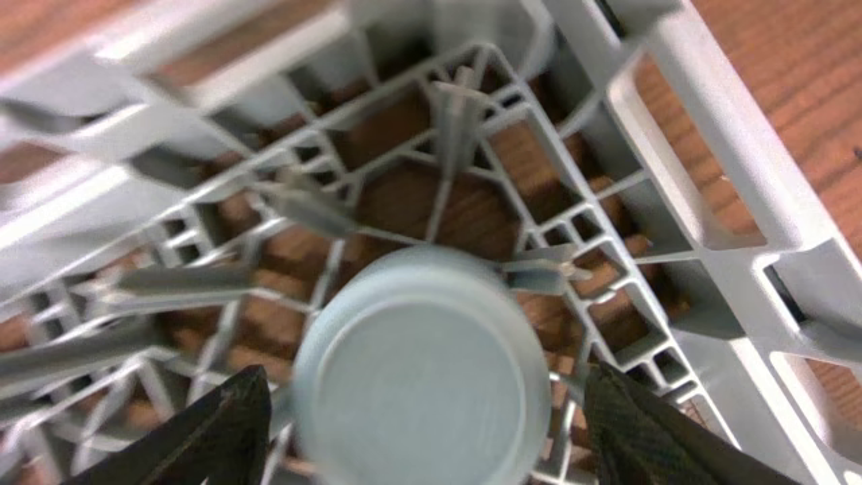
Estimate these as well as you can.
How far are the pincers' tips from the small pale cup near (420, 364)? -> Approx. 0.9 cm.
